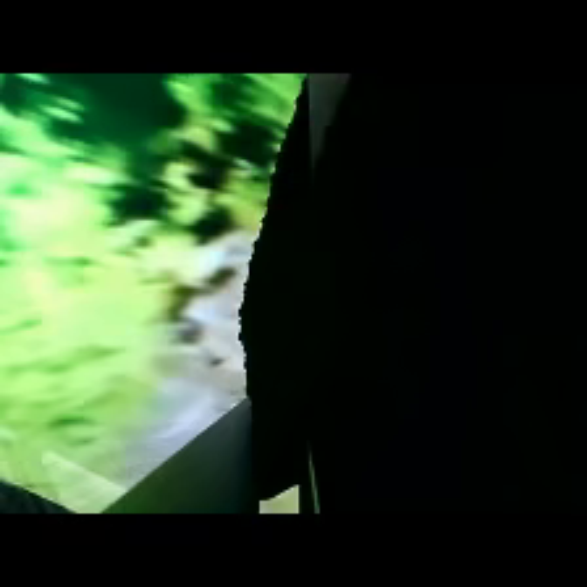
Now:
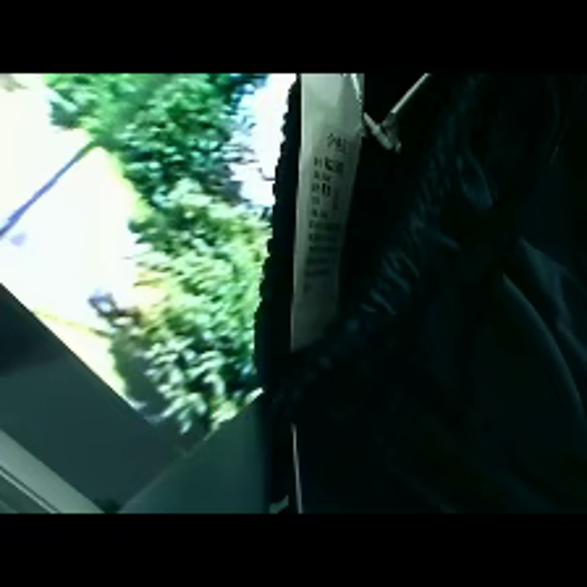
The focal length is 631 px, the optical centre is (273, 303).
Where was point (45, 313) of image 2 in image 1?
out of view
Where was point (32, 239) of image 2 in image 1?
out of view
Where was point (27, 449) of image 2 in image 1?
out of view
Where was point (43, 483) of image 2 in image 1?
out of view
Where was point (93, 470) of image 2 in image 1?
out of view
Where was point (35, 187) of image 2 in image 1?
out of view
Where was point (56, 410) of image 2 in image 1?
out of view
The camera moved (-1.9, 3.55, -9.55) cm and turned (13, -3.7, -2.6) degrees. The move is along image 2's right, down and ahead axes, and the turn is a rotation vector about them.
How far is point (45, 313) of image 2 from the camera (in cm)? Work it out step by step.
In image 1: out of view, so can't triangulate
Estimated depth ≈ 23.8 cm
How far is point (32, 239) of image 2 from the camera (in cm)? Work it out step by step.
In image 1: out of view, so can't triangulate
Estimated depth ≈ 23.1 cm
